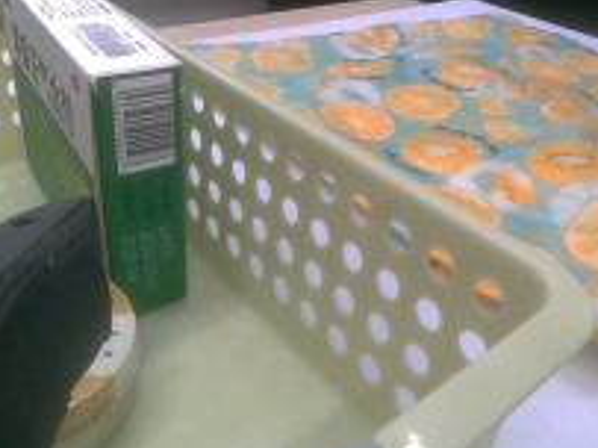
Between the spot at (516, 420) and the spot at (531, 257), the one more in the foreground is the spot at (531, 257).
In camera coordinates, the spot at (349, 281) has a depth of 18.9 centimeters.
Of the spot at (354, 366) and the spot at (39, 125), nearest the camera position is the spot at (354, 366).
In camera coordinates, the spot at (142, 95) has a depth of 19.2 centimeters.
